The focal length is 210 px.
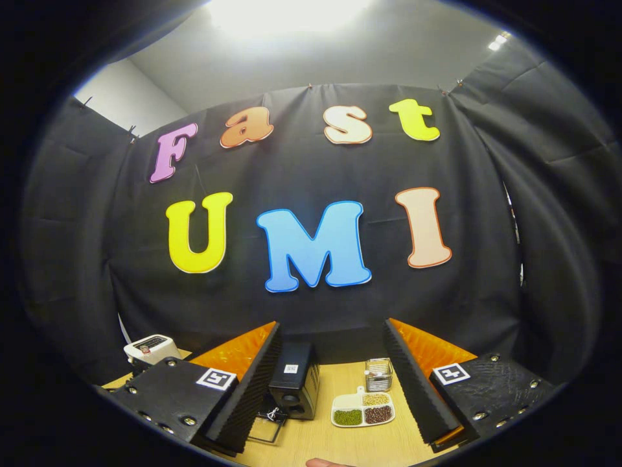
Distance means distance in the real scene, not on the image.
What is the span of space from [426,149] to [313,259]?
61.1 cm

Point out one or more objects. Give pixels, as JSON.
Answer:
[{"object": "small wire holder", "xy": [378, 375]}, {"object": "bean tray", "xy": [363, 410]}]

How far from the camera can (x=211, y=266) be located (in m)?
0.659

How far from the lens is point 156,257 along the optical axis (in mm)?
677

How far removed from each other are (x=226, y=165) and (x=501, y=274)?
115.8 cm

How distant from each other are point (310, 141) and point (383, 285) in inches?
24.09

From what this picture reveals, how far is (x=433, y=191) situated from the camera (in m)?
0.613

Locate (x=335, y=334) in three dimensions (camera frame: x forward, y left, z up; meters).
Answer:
(0.614, -0.078, -0.382)

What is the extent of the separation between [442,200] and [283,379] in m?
0.764

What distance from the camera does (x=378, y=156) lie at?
0.647 m

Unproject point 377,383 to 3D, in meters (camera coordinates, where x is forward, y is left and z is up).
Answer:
(0.415, -0.177, -0.483)

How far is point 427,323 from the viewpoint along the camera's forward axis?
1.908 ft

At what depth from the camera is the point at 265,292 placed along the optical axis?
0.645m

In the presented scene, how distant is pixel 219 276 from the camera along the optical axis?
66.1cm

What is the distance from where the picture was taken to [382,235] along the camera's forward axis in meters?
0.624
